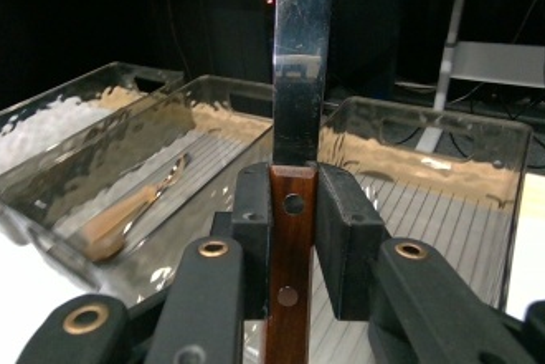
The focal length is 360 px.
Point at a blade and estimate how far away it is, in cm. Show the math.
Location: (303, 52)
Edges: (275, 65), (325, 66)
Size in the image = √((325 − 275)² + (66 − 65)²) = 50 px
True size ≈ 1.2 cm
Depth = focal length × true size ÷ size in the image = 360 × 1.2 ÷ 50 = 8.6 cm
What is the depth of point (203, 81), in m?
0.447
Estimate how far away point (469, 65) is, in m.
1.392
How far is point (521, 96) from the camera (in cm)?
160.4
